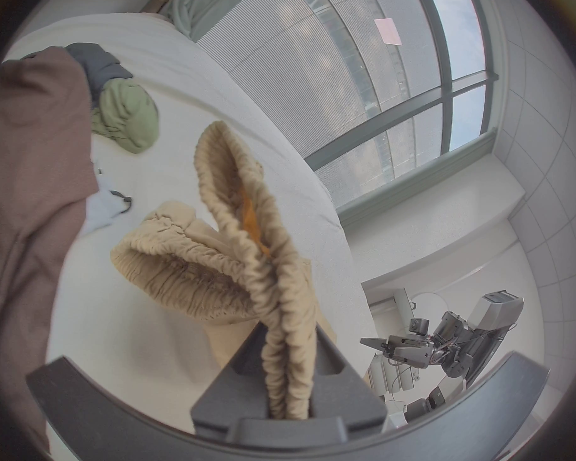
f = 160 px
Roughly how far is the spot at (242, 123) from the spot at (330, 157) in the actual scene in meters?
1.05 metres
The spot at (209, 100) closer than the spot at (314, 123)?
yep
How far off is the spot at (242, 123) from whoever took this picture in meters?
0.48 metres
Tell me which of the spot at (385, 287) and the spot at (330, 157) is more distant from the lens.
the spot at (385, 287)
